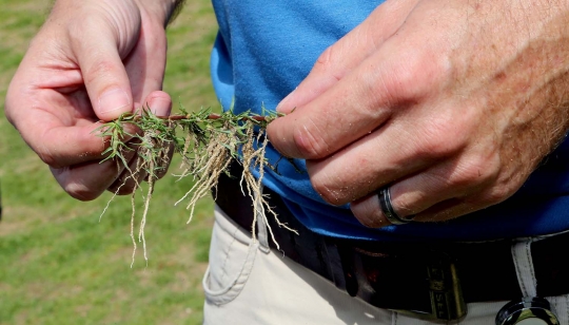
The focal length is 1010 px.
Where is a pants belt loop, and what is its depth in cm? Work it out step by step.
Position in the image: (525, 267)
Opposite edges: (520, 241), (529, 295)
Span in the image = √((529 − 520)² + (295 − 241)²) = 55 px
Real span ≈ 3.7 cm
Depth = focal length × real span ÷ span in the image = 1010 × 3.7 ÷ 55 = 67.9 cm
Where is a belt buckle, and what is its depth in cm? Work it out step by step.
Position in the image: (442, 290)
Opposite edges: (440, 252), (443, 321)
Span in the image = √((443 − 440)² + (321 − 252)²) = 69 px
Real span ≈ 4.6 cm
Depth = focal length × real span ÷ span in the image = 1010 × 4.6 ÷ 69 = 67.3 cm
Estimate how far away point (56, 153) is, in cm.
70.7
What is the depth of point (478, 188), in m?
0.59
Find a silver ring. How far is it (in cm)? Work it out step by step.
Position in the image: (389, 208)
Opposite edges: (378, 190), (400, 224)
Span in the image = √((400 − 378)² + (224 − 190)²) = 40 px
Real span ≈ 2.4 cm
Depth = focal length × real span ÷ span in the image = 1010 × 2.4 ÷ 40 = 60.6 cm
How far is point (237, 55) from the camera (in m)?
0.77
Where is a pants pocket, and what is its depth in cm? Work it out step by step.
Position in the image: (228, 261)
Opposite edges: (222, 304), (232, 223)
Span in the image = √((232 − 222)² + (304 − 223)²) = 82 px
Real span ≈ 6.7 cm
Depth = focal length × real span ÷ span in the image = 1010 × 6.7 ÷ 82 = 82.5 cm
